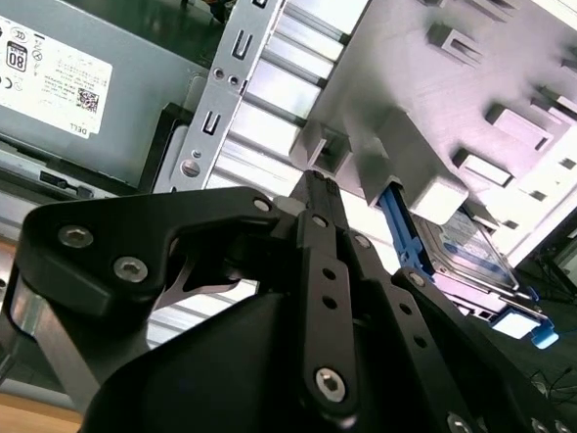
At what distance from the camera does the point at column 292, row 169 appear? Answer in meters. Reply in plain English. Roughly 0.383 metres.
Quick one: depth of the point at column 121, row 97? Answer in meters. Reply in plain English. Depth: 0.189 metres.
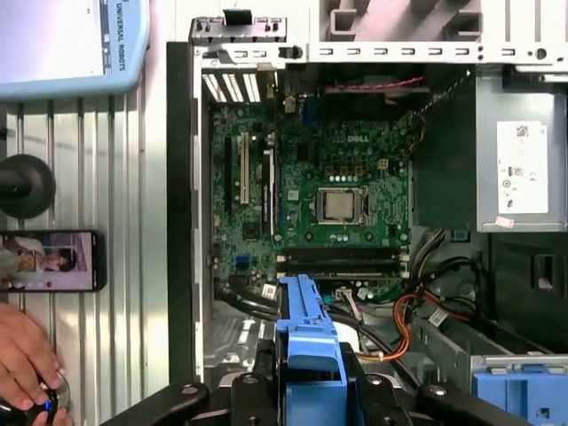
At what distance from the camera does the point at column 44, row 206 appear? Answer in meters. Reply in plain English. Roughly 0.449 metres.
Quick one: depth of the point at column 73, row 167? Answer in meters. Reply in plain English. Depth: 0.450 metres.
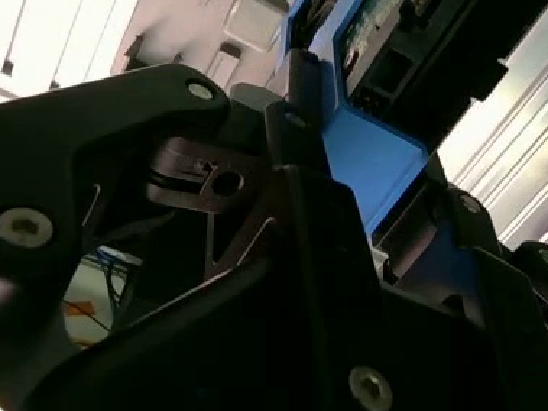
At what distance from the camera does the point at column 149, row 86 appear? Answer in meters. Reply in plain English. Roughly 0.108 metres.
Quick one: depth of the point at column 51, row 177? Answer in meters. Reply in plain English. Depth: 0.081 metres.
